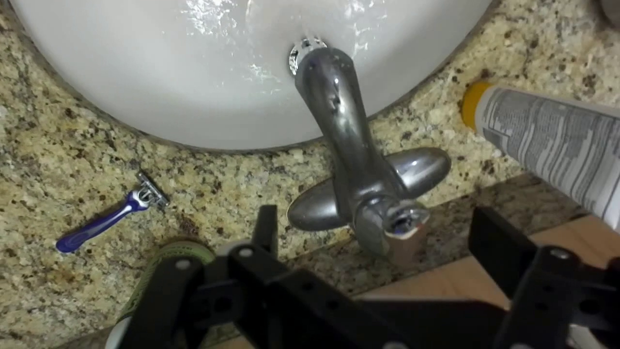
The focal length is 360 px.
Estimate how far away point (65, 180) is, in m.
0.317
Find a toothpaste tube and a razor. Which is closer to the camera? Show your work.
Toothpaste tube: pixel (547, 140), depth ≈ 21.0 cm
Razor: pixel (100, 226), depth ≈ 31.1 cm
Comparison: 21.0 < 31.1
Closer to the camera: toothpaste tube
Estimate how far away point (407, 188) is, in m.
0.309
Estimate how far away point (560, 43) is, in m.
0.285
